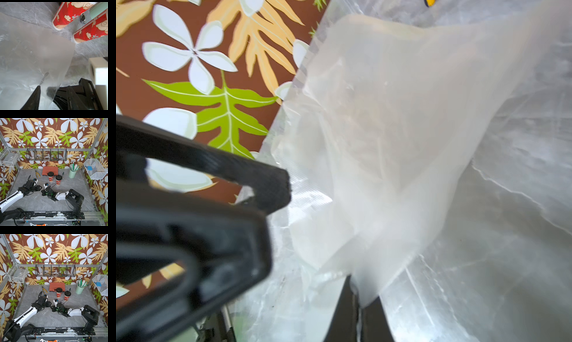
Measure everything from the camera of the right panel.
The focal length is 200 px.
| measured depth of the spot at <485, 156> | 0.148 m |
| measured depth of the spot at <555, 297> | 0.102 m |
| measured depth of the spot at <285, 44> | 0.525 m |
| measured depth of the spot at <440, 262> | 0.146 m |
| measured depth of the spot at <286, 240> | 0.288 m |
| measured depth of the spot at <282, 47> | 0.521 m |
